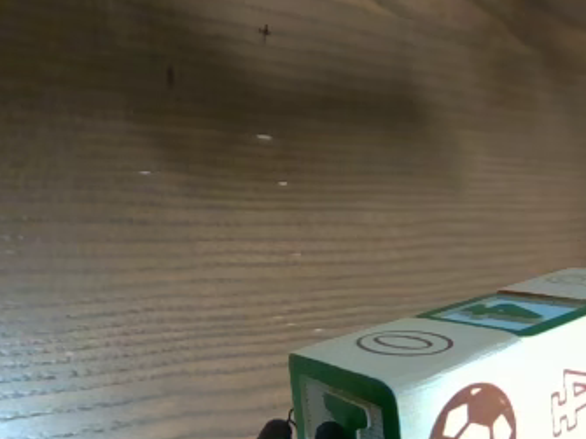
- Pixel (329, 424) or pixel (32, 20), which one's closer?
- Pixel (329, 424).
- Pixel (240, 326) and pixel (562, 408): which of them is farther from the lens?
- Pixel (240, 326).
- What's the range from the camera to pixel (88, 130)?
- 167 millimetres.
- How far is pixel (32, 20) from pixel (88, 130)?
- 32 millimetres.
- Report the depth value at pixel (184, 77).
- 182 millimetres.
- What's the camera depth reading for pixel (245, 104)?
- 195 millimetres.
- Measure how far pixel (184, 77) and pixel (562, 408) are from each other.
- 141 millimetres.
